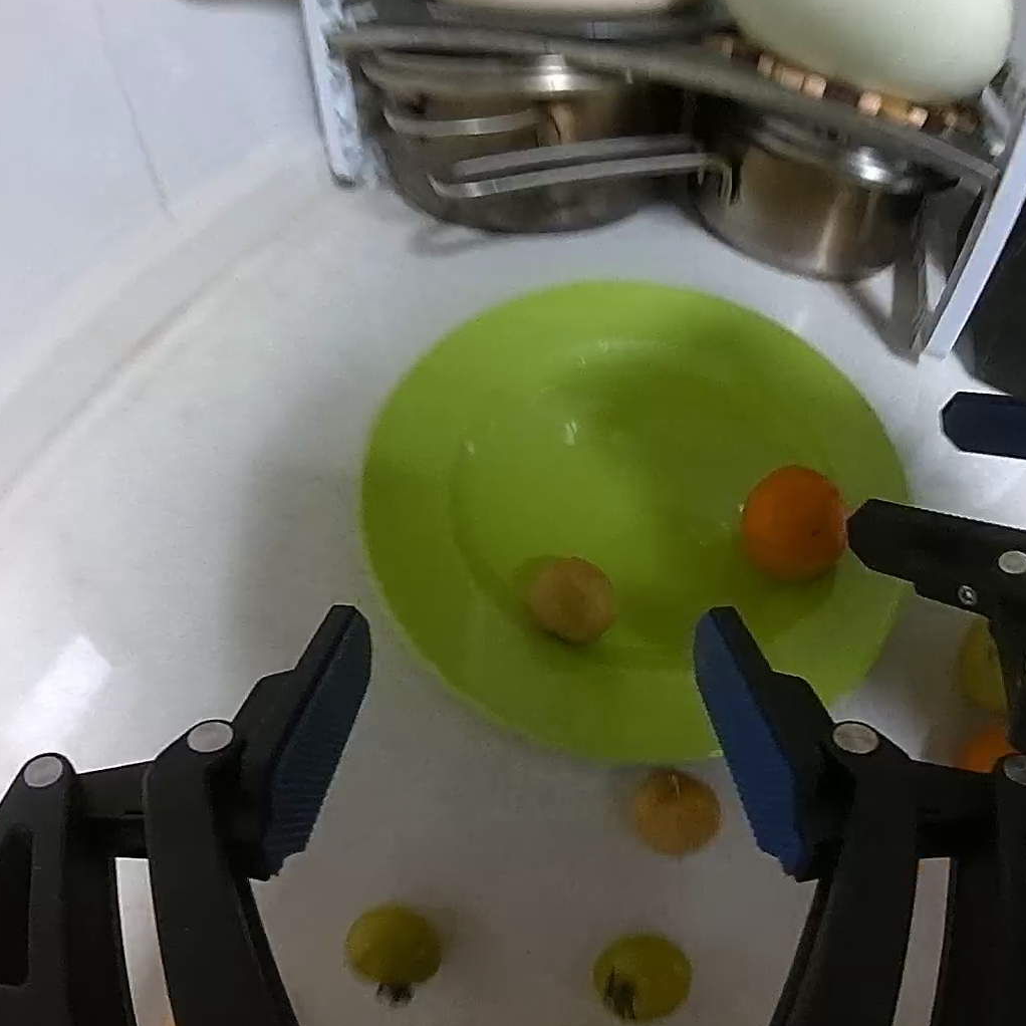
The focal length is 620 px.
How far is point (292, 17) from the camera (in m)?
0.30
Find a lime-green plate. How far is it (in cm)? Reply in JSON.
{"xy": [640, 391], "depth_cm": 27.5}
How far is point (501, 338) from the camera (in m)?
0.28
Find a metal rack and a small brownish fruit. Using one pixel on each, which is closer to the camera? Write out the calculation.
Metal rack: pixel (640, 39), depth ≈ 25.0 cm
Small brownish fruit: pixel (572, 598), depth ≈ 19.1 cm
Compare the depths: 19.1 < 25.0
Answer: small brownish fruit
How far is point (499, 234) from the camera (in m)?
0.36
